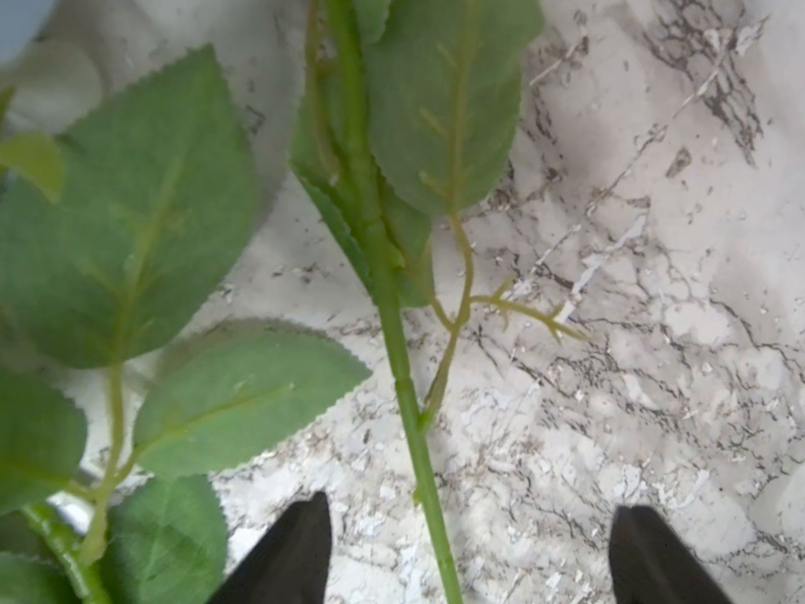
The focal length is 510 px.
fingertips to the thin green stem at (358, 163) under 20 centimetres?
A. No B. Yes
B. Yes
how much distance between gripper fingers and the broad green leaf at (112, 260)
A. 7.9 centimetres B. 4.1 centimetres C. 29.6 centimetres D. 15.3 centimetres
A. 7.9 centimetres
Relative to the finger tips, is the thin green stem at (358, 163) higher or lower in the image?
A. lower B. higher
B. higher
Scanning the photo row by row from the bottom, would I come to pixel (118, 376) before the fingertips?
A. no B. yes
A. no
